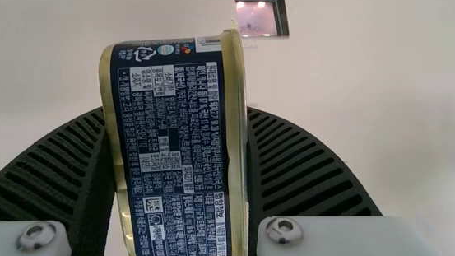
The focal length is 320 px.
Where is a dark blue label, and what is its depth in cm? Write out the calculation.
Location: (181, 138)
Edges: (121, 153), (226, 147)
Apparent size = √((226 − 121)² + (153 − 147)²) = 105 px
Physical size ≈ 3.7 cm
Distance from the camera = focal length × physical size / apparent size = 320 × 3.7 / 105 = 11.3 cm
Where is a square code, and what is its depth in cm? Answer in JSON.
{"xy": [152, 205], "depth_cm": 11.8}
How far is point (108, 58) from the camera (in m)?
0.11
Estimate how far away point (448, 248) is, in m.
0.42
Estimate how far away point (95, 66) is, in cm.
26.5
